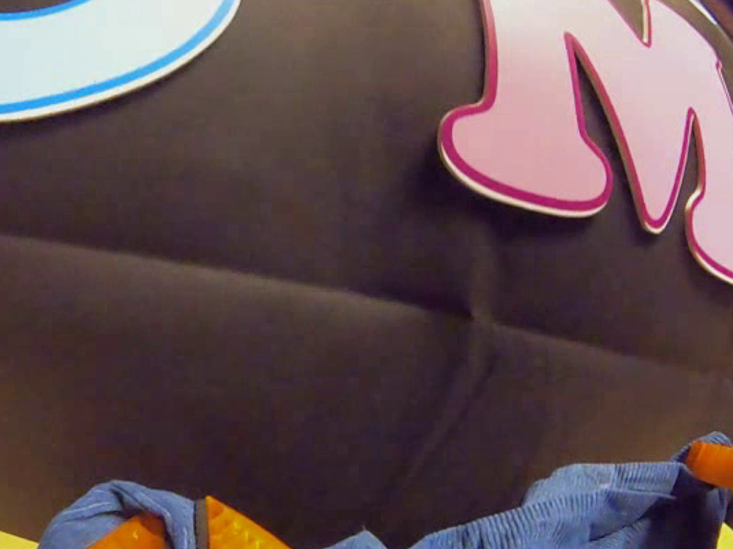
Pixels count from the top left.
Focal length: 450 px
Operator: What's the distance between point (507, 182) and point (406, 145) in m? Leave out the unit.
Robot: 0.053
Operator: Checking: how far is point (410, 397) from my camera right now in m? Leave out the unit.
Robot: 0.232
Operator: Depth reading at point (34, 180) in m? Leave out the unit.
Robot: 0.156
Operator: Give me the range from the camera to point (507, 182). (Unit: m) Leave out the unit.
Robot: 0.204
